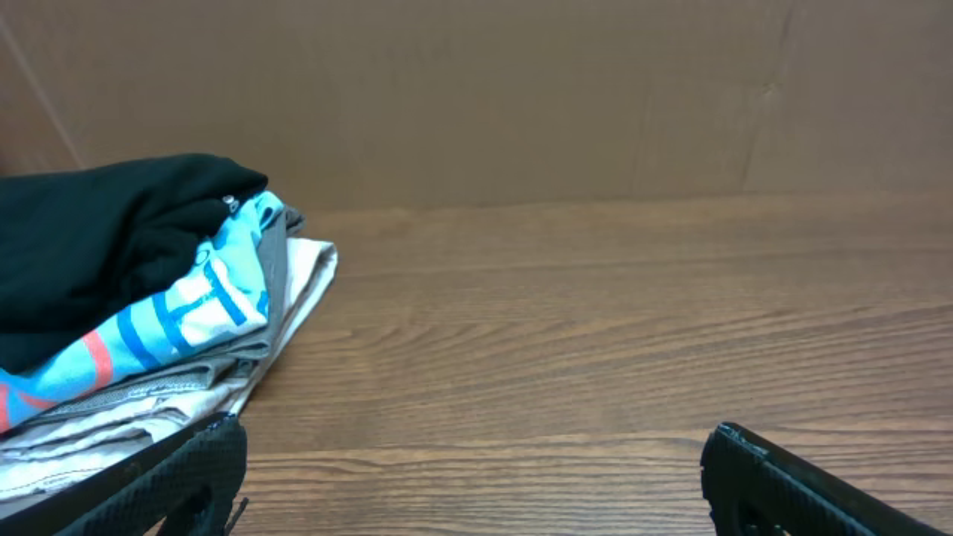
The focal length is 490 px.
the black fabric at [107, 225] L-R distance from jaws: 24.6cm left
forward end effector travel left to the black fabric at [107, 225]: 22.6cm
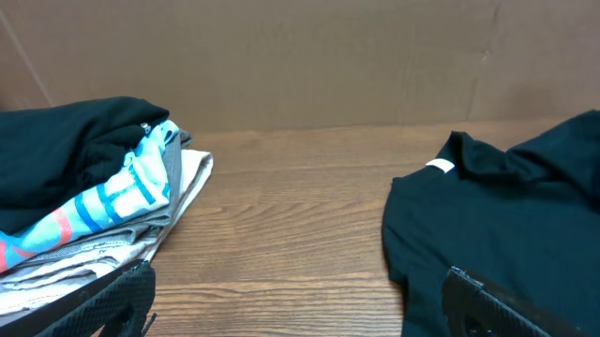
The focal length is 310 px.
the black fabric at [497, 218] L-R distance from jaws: 23.2cm right
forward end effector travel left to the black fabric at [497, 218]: 22.6cm
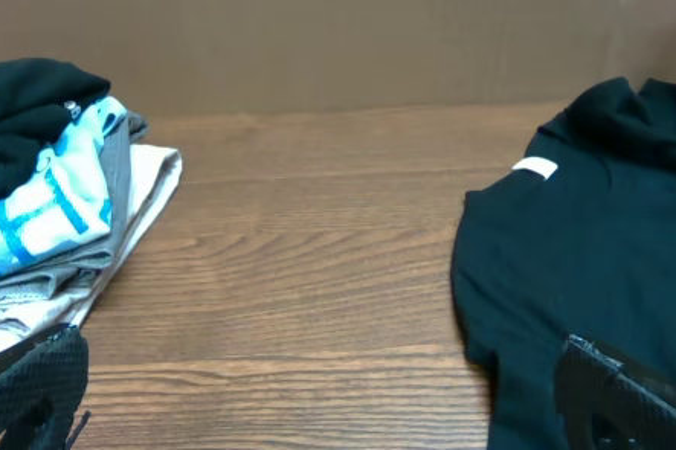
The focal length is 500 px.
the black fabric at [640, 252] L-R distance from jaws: 23.2cm right
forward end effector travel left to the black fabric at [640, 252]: 23.2cm
